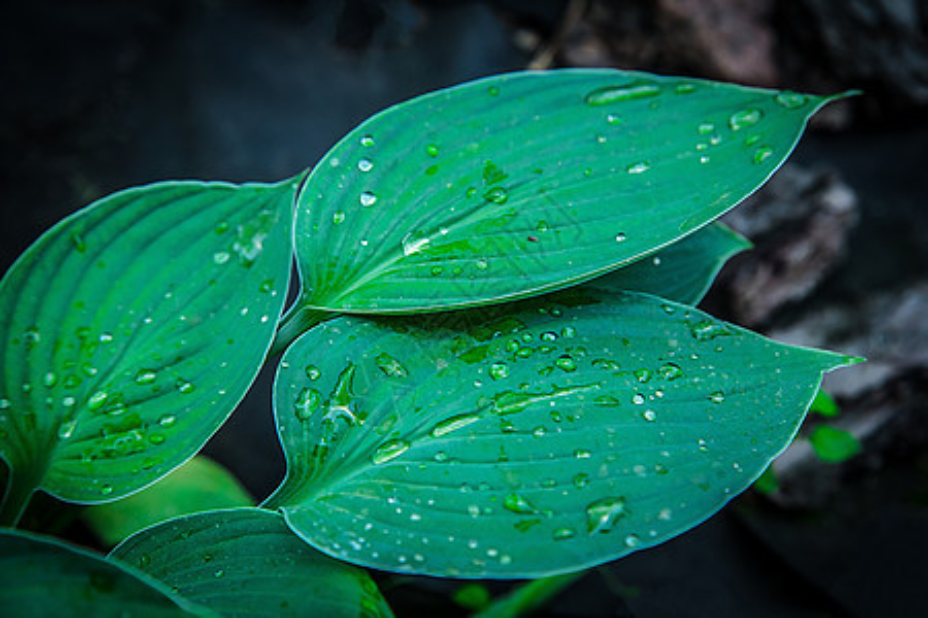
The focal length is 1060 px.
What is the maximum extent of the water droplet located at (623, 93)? I'd put the water droplet located at (623, 93) at 1.7 centimetres.
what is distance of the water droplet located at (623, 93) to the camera I'd estimate 24.4 centimetres.
